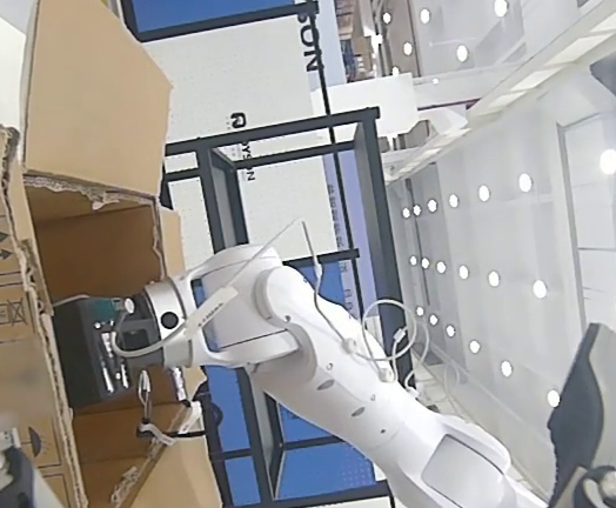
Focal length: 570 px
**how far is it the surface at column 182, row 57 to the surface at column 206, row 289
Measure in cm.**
306.3 centimeters

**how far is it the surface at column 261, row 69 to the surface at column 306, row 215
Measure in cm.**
84.2 centimeters

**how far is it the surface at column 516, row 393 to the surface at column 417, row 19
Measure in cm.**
428.8 centimeters

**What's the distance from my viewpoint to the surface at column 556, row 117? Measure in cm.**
568.8 centimeters

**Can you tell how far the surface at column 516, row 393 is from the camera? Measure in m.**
6.266 meters

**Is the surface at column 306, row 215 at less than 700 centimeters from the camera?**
yes

